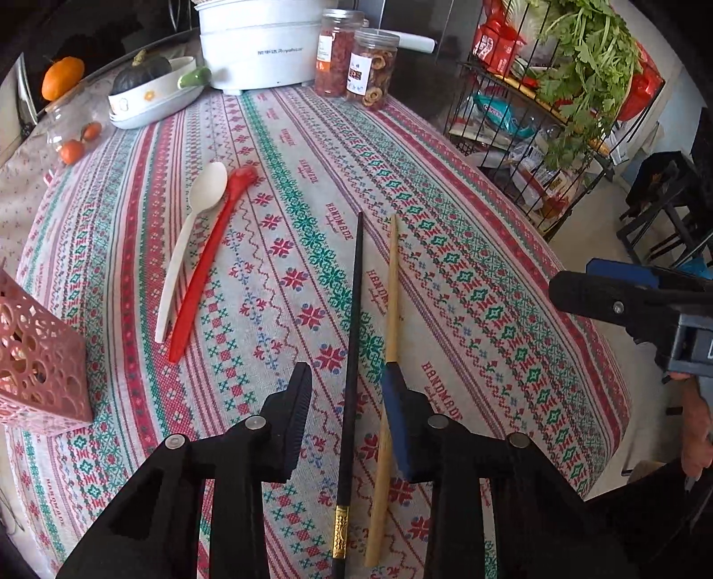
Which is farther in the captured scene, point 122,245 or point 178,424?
point 122,245

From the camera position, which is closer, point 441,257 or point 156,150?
point 441,257

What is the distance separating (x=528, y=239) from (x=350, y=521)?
0.269 meters

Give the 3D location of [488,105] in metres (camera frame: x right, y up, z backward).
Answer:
(0.241, 0.337, -0.335)

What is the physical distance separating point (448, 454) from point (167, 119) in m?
0.482

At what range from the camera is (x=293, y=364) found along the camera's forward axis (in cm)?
15.1

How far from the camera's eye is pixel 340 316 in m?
0.169

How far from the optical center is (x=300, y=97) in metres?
0.317

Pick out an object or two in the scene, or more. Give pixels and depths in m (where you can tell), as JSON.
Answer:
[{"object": "bamboo chopstick", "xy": [389, 339], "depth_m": 0.161}, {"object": "pink perforated basket", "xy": [40, 356]}, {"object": "white spoon", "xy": [207, 189], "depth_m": 0.199}, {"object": "desk", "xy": [490, 267], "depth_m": 0.198}, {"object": "black chopstick", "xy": [354, 356], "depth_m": 0.156}]

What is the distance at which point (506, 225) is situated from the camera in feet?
0.733

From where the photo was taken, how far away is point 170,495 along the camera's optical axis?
43 millimetres

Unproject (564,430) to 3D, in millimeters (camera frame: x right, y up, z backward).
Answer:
(156, -94, -135)

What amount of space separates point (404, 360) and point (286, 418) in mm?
94

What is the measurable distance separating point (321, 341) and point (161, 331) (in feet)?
0.344

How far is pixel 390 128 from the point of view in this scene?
11.62 inches

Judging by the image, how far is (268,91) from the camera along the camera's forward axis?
0.325 meters

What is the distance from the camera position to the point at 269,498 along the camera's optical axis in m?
0.113

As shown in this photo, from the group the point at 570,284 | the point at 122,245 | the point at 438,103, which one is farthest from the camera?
the point at 438,103
